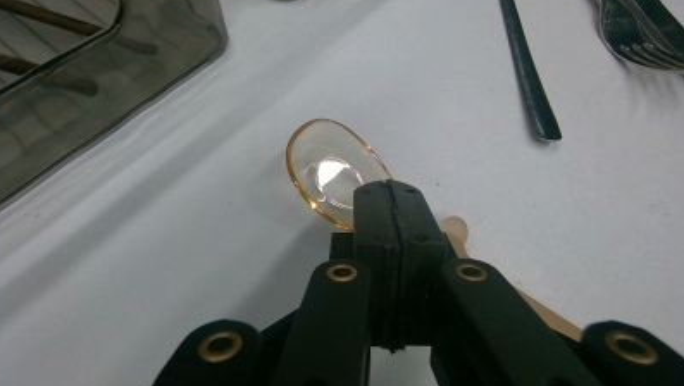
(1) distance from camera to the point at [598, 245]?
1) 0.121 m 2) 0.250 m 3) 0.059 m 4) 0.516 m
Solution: 1)
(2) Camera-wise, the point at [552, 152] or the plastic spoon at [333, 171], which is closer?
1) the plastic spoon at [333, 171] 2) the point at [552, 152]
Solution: 1)
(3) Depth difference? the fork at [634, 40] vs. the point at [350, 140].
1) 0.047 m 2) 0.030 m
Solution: 1)
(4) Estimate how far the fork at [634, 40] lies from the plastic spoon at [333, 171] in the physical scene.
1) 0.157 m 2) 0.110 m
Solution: 1)
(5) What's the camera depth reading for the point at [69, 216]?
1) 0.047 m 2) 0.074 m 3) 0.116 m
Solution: 3)
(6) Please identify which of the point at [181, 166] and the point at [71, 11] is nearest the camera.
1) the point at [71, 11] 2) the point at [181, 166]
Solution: 2)
